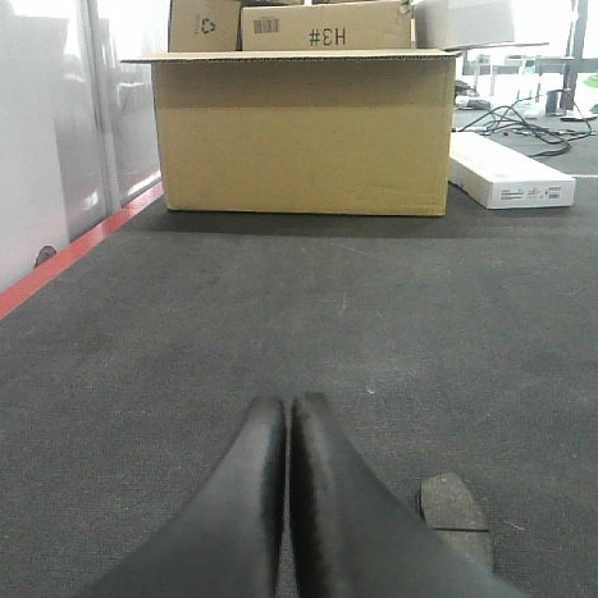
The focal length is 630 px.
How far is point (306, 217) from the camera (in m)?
1.002
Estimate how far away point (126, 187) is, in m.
1.168
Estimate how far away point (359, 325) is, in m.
0.607
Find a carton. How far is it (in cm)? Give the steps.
Location: (268, 131)
Endpoints: (158, 132), (450, 132)
Apparent span = 450 − 158 = 292 px
Real span ≈ 44.2 cm
Distance = focal length × real span / apparent span = 630 × 44.2 / 292 = 95.4 cm
